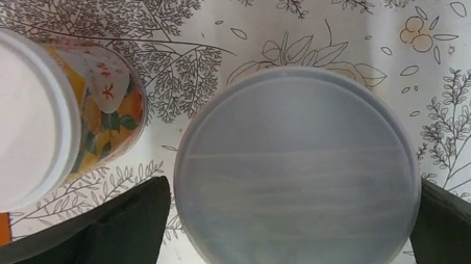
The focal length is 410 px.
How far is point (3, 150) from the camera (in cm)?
13.9
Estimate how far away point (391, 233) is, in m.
0.12
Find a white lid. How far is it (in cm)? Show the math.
Location: (15, 109)
Edge pixels: (15, 34), (15, 209)
Apparent size = 209 - 34 = 175 px
Actual size: about 6.1 cm
Depth = focal length * actual size / apparent size = 410 * 6.1 / 175 = 14.3 cm
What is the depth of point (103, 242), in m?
0.10
